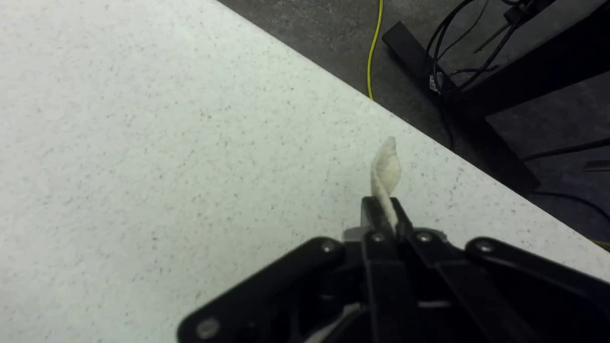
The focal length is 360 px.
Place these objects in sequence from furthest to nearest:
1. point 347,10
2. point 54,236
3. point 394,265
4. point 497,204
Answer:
point 347,10
point 54,236
point 497,204
point 394,265

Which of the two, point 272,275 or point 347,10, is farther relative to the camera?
point 347,10

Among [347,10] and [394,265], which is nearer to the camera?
[394,265]

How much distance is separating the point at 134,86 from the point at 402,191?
7.76 inches

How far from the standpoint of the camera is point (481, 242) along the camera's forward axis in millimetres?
120

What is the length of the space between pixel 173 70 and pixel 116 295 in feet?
0.531

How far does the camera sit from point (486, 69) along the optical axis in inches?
41.21

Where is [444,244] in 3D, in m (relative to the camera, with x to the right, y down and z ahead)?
(0.048, 0.025, 0.124)

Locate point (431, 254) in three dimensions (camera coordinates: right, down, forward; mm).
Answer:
(40, 26, 115)

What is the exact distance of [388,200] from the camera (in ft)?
0.515

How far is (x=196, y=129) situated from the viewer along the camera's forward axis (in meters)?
0.251

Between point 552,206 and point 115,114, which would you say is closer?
point 115,114

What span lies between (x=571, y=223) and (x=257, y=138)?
1198 mm

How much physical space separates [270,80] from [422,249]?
0.167 meters

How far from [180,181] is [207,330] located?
0.180 m

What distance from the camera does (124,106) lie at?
0.837 feet

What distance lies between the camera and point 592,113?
3.575ft

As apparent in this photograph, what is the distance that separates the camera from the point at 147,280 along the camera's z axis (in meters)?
0.254

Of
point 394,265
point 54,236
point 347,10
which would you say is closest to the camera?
point 394,265

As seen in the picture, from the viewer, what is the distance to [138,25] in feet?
0.835

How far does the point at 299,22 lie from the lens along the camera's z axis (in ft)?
3.604

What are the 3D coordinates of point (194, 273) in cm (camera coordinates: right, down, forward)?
(-7.6, 7.1, 25.1)

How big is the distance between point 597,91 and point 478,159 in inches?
17.37
